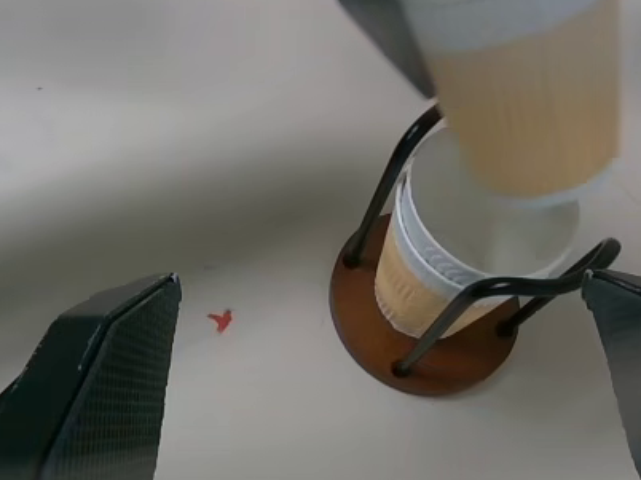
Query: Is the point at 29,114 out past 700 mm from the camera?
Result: No.
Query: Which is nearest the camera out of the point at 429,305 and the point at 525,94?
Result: The point at 525,94.
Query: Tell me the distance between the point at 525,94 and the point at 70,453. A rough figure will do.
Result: About 170 mm.
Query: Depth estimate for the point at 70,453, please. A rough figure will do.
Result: About 63 mm.
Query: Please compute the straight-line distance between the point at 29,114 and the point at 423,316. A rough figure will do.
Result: About 245 mm.
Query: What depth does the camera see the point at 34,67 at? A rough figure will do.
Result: About 366 mm.
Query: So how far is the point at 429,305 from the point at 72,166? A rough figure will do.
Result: About 209 mm.
